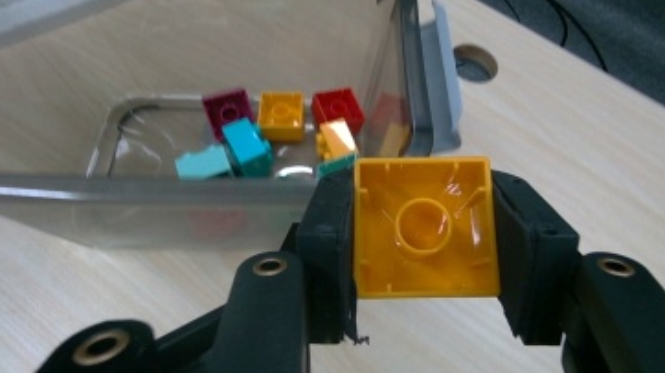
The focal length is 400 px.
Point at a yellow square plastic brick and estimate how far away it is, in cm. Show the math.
Position in the image: (425, 226)
Edge pixels: (424, 159), (426, 297)
Size in pixels = sqrt((426 - 424)**2 + (297 - 159)**2) = 138 px
Physical size ~ 2.9 cm
Depth = focal length * physical size / size in pixels = 400 * 2.9 / 138 = 8.4 cm
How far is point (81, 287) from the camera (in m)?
0.250
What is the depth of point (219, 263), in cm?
26.8
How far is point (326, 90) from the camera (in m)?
0.328
